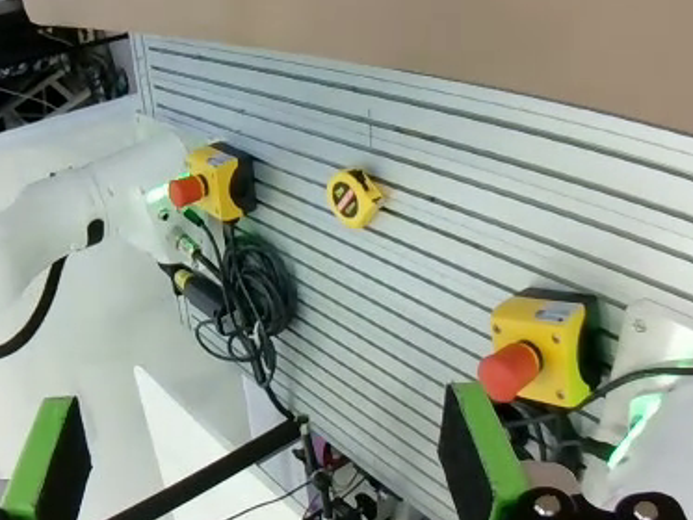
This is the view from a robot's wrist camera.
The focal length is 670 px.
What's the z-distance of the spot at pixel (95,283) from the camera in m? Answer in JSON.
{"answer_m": 1.807}
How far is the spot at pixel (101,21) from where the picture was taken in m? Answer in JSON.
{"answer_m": 0.711}
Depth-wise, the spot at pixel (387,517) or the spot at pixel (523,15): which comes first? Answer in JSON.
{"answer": "spot at pixel (523,15)"}
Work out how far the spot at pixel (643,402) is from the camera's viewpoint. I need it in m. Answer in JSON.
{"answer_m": 0.494}
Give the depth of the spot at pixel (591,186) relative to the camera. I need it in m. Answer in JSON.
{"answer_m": 0.499}
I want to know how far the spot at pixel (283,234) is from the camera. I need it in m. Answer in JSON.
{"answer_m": 0.861}
